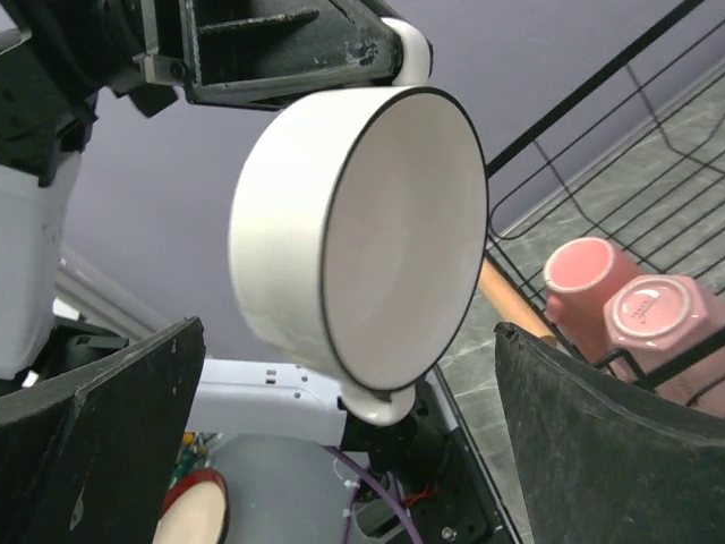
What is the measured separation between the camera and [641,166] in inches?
23.45

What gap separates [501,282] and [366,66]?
0.210 meters

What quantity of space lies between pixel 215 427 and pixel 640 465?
406 mm

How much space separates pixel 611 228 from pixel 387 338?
1.537 feet

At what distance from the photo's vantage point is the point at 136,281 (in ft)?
2.248

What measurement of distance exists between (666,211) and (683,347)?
29.3 cm

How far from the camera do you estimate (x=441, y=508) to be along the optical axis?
46.9 cm

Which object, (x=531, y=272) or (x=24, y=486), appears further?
(x=531, y=272)

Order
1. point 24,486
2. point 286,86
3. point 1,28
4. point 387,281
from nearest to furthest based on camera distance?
1. point 24,486
2. point 286,86
3. point 387,281
4. point 1,28

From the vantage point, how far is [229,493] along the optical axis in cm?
70.9

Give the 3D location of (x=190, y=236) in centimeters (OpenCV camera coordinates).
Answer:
(-23.2, -4.8, 66.6)

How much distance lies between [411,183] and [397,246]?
27mm

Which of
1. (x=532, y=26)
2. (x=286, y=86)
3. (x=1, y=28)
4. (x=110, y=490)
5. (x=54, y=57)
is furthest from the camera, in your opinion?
(x=532, y=26)

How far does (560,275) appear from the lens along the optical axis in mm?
395

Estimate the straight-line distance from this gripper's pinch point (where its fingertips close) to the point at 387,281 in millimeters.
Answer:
57

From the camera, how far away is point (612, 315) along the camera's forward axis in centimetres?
33.0

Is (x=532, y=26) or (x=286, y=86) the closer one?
(x=286, y=86)

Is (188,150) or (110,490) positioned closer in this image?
(110,490)

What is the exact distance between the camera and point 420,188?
19.8 centimetres

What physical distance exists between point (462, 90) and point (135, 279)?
1.675 ft

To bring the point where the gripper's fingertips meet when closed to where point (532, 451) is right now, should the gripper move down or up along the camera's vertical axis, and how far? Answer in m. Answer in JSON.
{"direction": "down", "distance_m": 0.024}

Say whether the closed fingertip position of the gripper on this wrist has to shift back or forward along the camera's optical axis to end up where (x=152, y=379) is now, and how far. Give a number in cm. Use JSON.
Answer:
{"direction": "back", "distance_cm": 3.4}

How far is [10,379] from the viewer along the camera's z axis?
357 millimetres

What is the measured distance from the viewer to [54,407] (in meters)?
0.082

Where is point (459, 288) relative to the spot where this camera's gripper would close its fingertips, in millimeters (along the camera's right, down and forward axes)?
(47, -11, 65)

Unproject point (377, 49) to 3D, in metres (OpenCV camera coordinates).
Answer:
(0.005, -0.071, 0.156)

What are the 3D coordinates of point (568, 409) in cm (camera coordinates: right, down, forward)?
(4.0, 2.6, 9.4)
